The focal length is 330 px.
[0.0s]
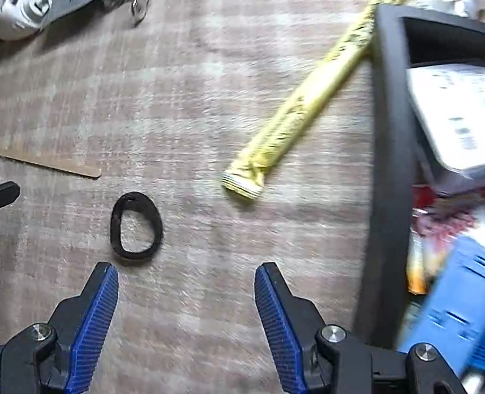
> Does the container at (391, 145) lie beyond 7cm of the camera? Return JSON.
{"estimate": true}
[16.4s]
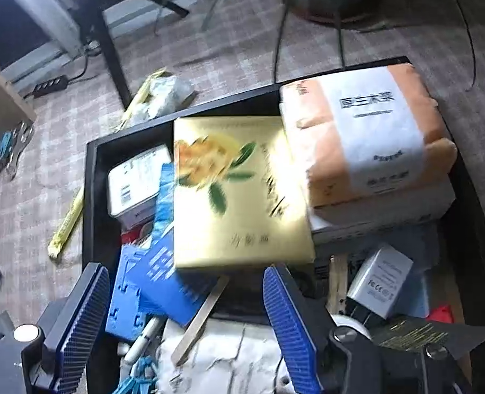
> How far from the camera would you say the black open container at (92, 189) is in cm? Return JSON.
{"estimate_cm": 25.9}
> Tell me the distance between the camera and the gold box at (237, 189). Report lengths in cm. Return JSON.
{"estimate_cm": 21.4}
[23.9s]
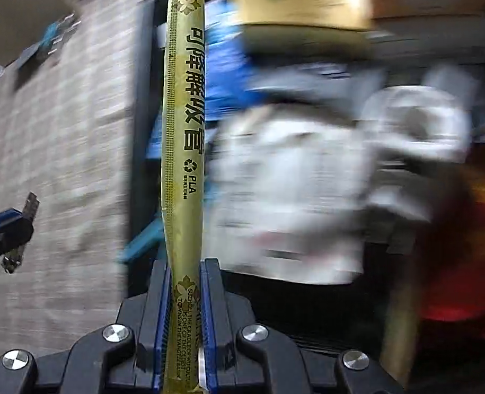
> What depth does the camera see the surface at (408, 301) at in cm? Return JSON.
{"estimate_cm": 14.0}
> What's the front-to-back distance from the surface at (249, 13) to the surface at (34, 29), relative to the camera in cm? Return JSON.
{"estimate_cm": 17.3}
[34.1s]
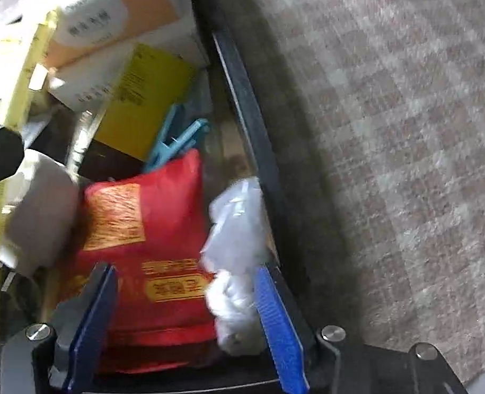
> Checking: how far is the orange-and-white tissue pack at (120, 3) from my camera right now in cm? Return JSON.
{"estimate_cm": 15.6}
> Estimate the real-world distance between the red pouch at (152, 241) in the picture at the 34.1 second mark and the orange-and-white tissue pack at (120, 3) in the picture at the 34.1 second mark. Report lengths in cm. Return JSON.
{"estimate_cm": 13.6}
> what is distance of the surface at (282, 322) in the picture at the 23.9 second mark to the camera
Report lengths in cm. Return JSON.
{"estimate_cm": 14.9}
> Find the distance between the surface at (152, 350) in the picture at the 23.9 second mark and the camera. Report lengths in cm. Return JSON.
{"estimate_cm": 6.6}
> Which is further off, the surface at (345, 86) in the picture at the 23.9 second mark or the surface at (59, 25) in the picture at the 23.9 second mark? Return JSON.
{"estimate": "surface at (59, 25) in the picture at the 23.9 second mark"}
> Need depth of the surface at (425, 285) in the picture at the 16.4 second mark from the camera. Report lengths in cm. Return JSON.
{"estimate_cm": 21.0}
